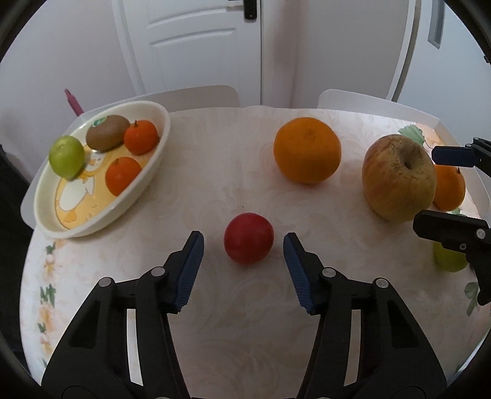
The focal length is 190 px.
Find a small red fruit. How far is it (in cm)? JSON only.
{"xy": [249, 238], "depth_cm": 10.7}
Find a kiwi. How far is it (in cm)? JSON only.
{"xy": [107, 133], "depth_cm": 17.1}
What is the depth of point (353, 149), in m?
0.183
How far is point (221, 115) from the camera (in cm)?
21.9
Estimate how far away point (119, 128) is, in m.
0.179
